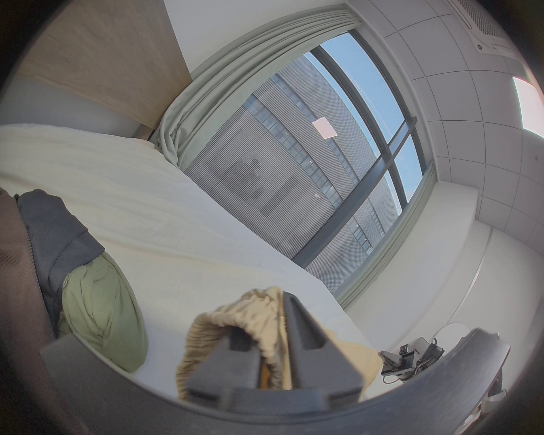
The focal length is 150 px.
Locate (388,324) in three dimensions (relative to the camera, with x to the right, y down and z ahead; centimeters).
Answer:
(143.0, 130.6, 124.5)

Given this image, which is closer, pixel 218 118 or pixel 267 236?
pixel 218 118

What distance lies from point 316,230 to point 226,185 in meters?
0.970

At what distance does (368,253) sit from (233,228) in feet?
5.881

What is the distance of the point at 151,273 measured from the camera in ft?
0.653

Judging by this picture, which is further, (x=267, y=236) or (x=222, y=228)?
(x=267, y=236)

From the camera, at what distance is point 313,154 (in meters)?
1.204

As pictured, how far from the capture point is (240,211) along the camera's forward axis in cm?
118.4

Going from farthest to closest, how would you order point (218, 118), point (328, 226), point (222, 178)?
point (328, 226)
point (222, 178)
point (218, 118)

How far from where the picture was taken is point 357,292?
155.9 centimetres

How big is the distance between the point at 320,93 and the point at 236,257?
4.783 ft

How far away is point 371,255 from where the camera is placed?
1545mm

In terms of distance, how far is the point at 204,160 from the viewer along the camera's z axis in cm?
97.6

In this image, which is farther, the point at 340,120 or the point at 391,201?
the point at 391,201

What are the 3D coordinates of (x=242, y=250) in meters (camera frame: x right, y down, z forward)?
(-0.123, 0.140, 0.622)

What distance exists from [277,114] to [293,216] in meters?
0.871

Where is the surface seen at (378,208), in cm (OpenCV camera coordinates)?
(128.4, -11.8, 152.0)

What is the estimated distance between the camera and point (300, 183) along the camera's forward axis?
1256mm

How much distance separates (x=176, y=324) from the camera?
16.6 centimetres

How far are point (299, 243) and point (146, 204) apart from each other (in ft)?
4.347

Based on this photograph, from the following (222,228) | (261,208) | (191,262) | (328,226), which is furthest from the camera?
(328,226)

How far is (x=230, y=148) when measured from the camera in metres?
1.004

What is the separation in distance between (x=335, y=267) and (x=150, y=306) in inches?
68.17
